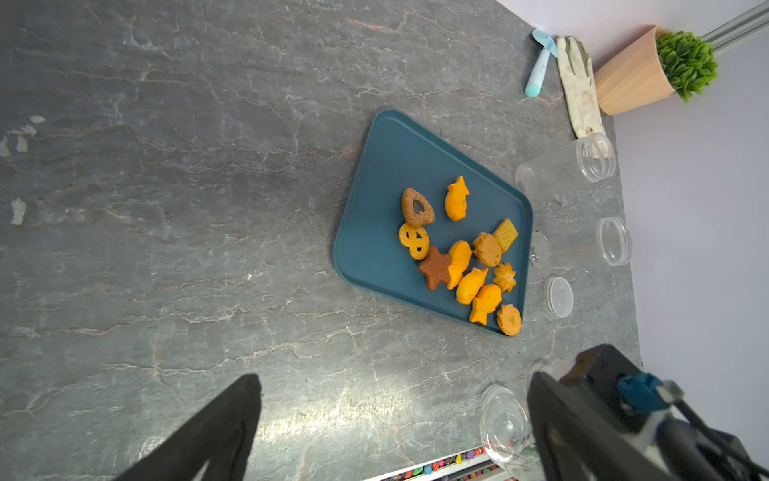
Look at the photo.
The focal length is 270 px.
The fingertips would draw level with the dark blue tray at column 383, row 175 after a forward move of 27.0 centimeters.
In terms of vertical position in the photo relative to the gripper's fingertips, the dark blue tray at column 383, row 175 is further up.
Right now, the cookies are 27.5 centimeters from the gripper tips.
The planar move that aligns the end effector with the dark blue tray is 0.5 centimeters left and 0.0 centimeters up.
